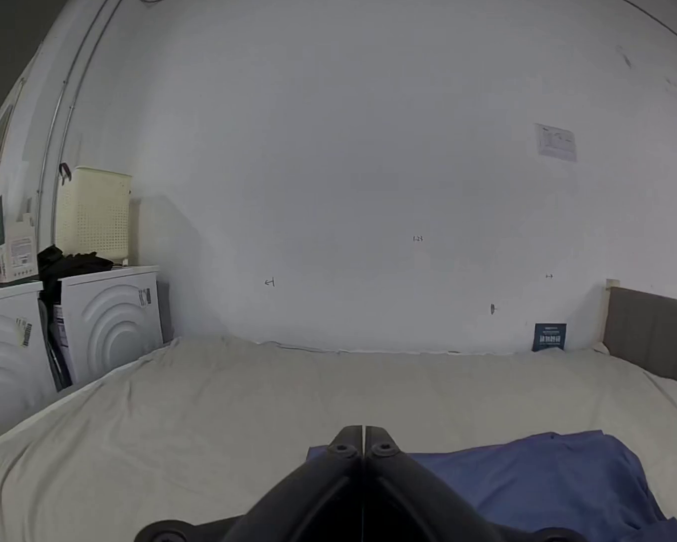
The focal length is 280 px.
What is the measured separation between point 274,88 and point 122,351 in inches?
55.26

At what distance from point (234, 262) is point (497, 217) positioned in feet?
3.93

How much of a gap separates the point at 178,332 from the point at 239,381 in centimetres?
86.0

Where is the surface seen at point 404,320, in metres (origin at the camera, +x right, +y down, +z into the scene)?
(0.276, 0.207, 1.165)

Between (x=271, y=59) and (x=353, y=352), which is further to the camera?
(x=271, y=59)

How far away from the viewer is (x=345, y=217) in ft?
3.92

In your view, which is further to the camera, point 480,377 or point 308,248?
point 308,248

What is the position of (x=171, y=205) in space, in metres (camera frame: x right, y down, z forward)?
(-0.904, -0.370, 1.372)

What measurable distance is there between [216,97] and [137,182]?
68.5 centimetres

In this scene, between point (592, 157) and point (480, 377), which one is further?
point (592, 157)

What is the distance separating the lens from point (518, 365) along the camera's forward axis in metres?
0.85

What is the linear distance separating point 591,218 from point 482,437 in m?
1.18

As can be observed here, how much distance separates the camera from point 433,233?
3.699 feet

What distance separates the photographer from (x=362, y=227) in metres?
1.18

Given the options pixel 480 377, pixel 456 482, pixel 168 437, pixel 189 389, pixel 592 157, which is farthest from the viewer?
pixel 592 157

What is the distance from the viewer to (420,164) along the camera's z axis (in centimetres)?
112.3

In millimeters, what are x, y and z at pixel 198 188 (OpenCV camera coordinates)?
(-717, -435, 1331)

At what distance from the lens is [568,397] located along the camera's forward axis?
0.57m

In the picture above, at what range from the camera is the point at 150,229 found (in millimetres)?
1414

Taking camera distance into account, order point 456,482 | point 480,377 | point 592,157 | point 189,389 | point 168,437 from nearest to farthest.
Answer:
point 456,482, point 168,437, point 189,389, point 480,377, point 592,157

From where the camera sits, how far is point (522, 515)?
0.26m

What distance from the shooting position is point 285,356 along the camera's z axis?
1009mm

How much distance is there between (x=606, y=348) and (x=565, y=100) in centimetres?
122.3
